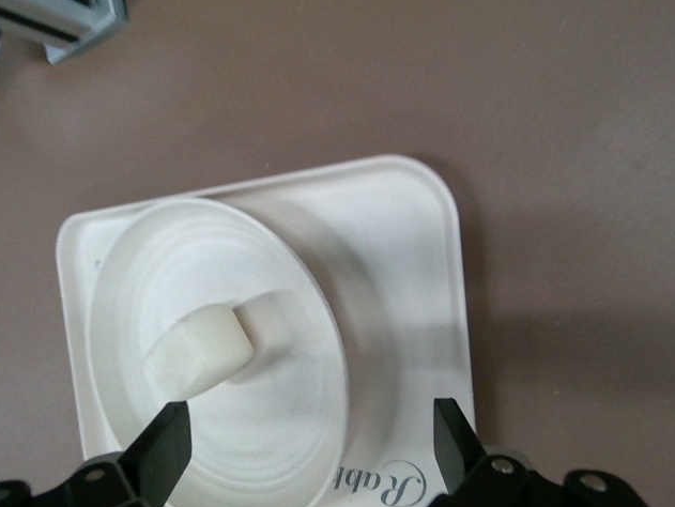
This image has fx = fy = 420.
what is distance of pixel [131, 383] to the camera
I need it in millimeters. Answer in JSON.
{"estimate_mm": 274}
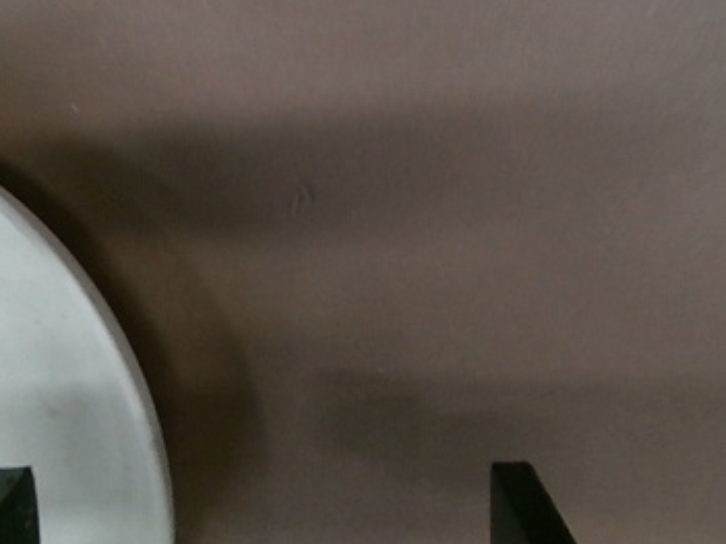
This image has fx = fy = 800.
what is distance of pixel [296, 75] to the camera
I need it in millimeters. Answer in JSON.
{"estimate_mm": 182}
